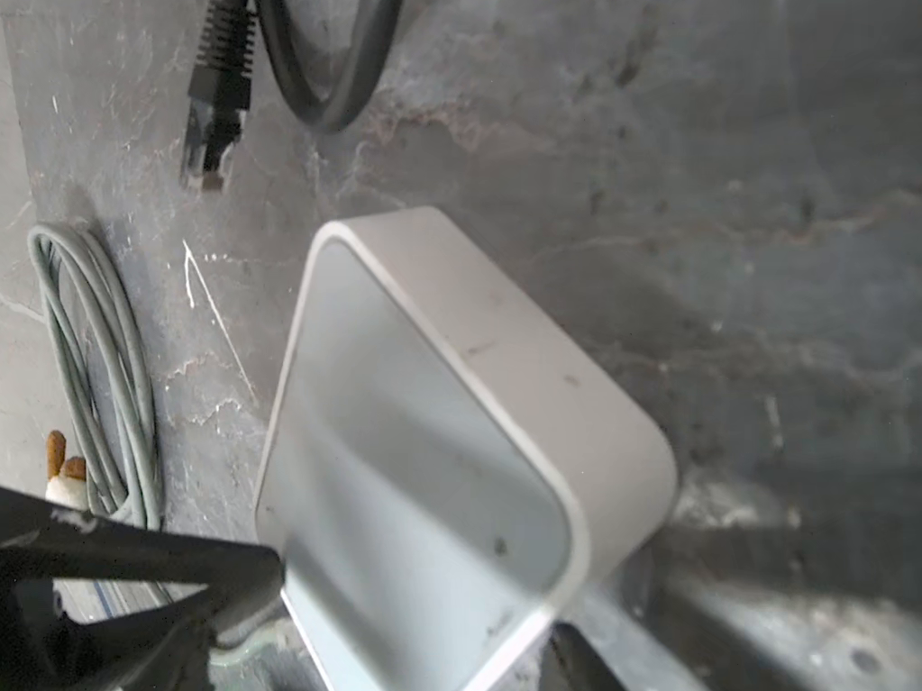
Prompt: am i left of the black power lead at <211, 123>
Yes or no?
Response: no

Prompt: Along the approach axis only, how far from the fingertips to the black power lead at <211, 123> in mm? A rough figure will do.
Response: 88 mm

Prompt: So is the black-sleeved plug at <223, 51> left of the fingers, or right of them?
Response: left

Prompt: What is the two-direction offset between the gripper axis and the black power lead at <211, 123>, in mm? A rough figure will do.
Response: left 39 mm; up 58 mm

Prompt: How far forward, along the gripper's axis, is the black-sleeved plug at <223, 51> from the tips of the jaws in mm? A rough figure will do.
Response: 89 mm

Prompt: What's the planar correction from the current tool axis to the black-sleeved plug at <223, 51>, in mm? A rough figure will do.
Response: left 34 mm; up 73 mm

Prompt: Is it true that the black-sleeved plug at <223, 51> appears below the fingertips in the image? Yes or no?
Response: no

